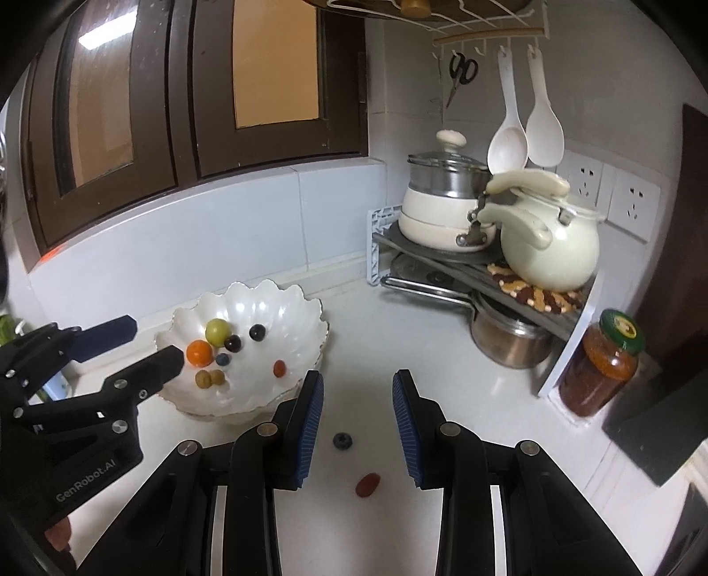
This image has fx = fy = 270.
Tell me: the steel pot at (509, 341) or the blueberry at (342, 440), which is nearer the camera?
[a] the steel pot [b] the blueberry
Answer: [b] the blueberry
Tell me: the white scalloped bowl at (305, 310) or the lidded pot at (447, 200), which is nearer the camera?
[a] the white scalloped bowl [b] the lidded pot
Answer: [b] the lidded pot
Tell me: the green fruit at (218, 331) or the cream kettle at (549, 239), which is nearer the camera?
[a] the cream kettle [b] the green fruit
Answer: [a] the cream kettle
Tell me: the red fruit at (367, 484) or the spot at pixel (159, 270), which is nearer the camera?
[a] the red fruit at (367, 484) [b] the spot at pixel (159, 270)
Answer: [a] the red fruit at (367, 484)
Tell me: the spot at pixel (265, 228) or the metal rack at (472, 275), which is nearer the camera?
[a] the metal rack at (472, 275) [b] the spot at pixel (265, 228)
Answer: [a] the metal rack at (472, 275)
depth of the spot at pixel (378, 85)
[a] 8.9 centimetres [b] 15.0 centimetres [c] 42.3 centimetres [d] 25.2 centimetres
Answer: [c] 42.3 centimetres
